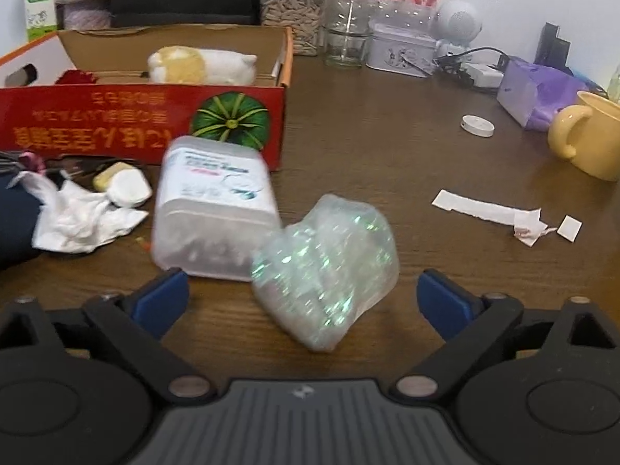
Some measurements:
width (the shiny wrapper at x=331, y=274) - 6.9 centimetres
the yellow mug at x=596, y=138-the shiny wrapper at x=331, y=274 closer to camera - The shiny wrapper
